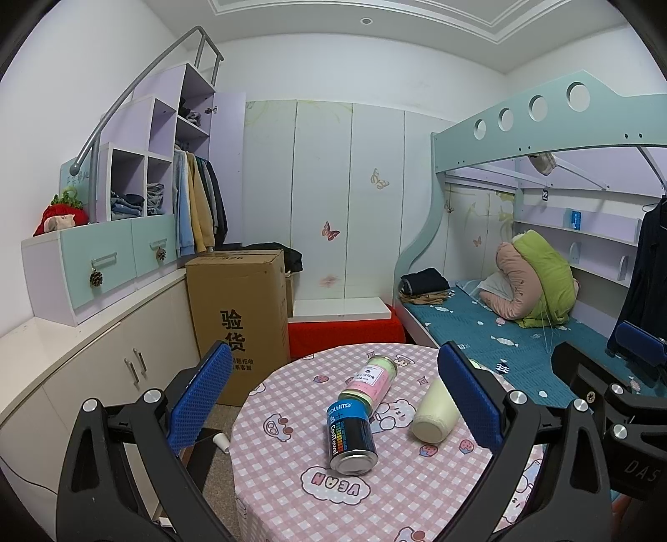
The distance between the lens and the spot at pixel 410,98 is 63.3 in.
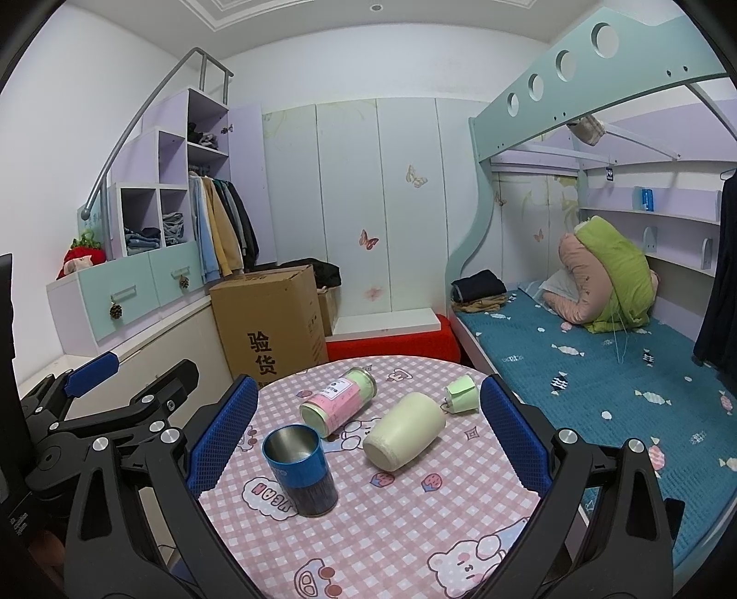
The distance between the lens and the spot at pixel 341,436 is 16.6 in.
